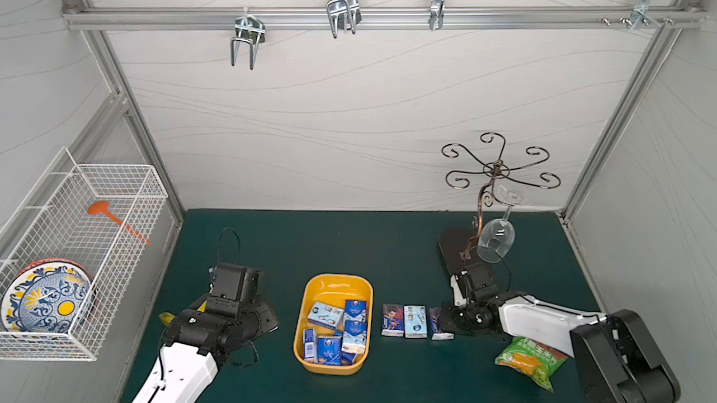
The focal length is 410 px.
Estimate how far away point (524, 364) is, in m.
0.88
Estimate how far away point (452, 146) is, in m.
0.92
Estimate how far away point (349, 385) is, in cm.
90.5
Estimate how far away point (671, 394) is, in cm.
49.6
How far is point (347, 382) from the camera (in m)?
0.91
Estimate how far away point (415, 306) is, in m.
1.00
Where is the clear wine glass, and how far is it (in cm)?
(495, 241), 90.3 cm
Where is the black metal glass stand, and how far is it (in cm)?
(459, 252), 111.9 cm
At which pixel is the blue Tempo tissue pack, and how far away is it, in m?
(328, 349), 0.901 m
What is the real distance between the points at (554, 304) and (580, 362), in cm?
13.5
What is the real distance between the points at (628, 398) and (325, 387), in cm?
59.0
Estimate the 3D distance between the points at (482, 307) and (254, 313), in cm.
40.4
